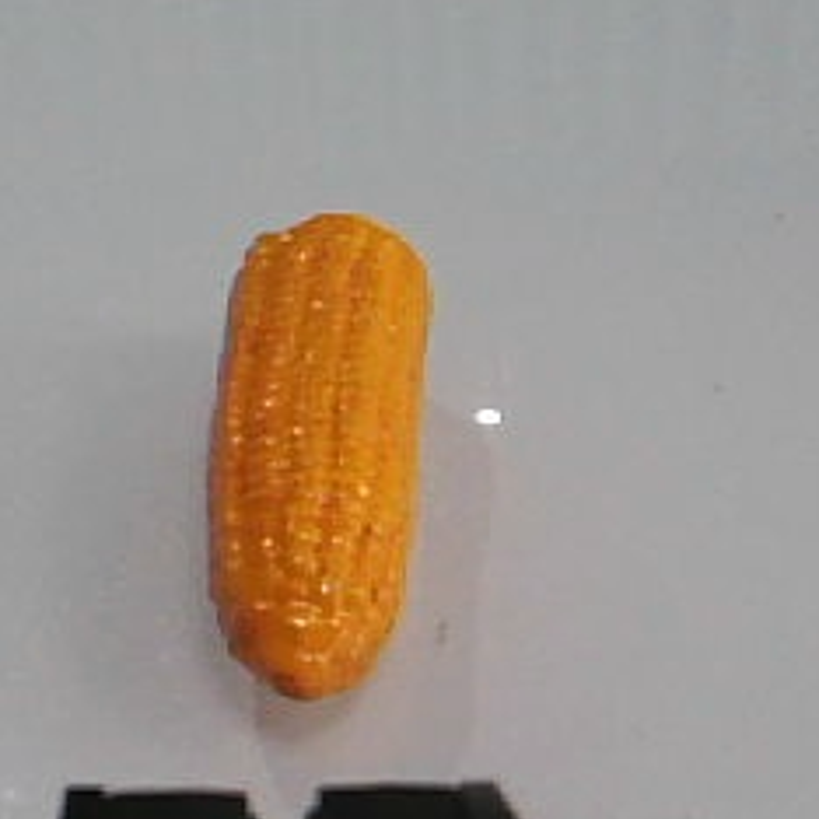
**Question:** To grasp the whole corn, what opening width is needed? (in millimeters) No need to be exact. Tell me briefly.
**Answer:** 42 millimeters

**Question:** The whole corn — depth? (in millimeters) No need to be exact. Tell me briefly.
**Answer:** 331 millimeters from the camera.

